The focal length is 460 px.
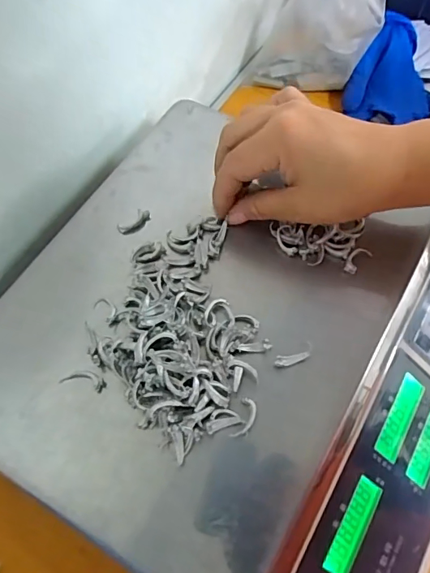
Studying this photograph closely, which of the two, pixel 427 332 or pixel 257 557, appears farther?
pixel 427 332

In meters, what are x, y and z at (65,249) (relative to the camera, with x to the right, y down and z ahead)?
(-0.101, -0.025, 0.308)

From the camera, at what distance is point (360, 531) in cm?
27.3

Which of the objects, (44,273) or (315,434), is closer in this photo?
(315,434)

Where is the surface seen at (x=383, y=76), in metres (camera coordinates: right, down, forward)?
(0.181, -0.226, 0.492)

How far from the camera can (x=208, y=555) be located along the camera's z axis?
0.23 meters

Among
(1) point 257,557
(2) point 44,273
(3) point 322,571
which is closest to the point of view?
(1) point 257,557

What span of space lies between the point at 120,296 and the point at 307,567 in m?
0.19

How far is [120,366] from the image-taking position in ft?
0.85

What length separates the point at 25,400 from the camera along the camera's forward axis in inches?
10.41

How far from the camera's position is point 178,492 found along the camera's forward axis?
0.793ft

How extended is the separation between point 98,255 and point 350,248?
16.7 cm

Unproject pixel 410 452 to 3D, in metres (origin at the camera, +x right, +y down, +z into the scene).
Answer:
(0.126, 0.107, 0.295)

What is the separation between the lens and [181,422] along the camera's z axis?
9.73 inches

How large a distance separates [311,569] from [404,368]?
0.13m

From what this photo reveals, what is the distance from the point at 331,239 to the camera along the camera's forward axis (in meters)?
0.30

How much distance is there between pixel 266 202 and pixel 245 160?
0.03 m

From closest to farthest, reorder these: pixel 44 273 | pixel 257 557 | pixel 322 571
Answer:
1. pixel 257 557
2. pixel 322 571
3. pixel 44 273

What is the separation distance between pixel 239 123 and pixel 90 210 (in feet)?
0.40

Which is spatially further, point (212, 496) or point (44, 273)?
point (44, 273)

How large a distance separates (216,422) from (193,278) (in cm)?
9.2

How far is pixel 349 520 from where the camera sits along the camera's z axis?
0.27 metres

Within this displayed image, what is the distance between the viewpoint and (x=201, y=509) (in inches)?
9.37
